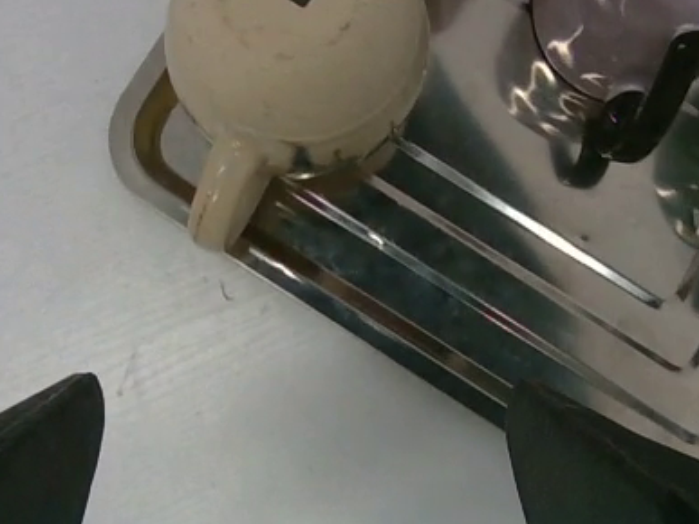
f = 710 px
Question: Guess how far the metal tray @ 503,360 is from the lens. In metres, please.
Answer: Somewhere near 0.325 m.

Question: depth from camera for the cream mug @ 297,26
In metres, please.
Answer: Maybe 0.245 m.

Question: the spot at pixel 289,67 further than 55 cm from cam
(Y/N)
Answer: N

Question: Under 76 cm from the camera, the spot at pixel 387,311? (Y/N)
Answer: Y

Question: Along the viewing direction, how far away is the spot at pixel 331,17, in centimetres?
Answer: That's 24.6 cm.

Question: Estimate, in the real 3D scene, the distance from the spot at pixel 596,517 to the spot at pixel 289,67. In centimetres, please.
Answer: The distance is about 18.5 cm.

